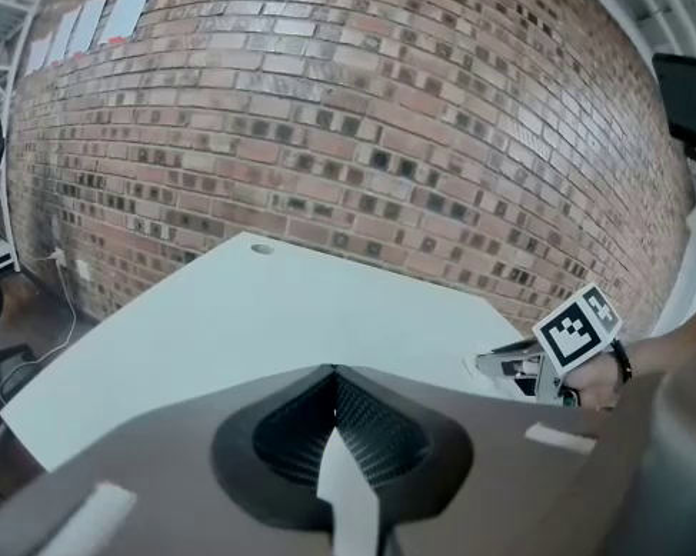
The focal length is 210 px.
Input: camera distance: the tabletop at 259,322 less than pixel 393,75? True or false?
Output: true
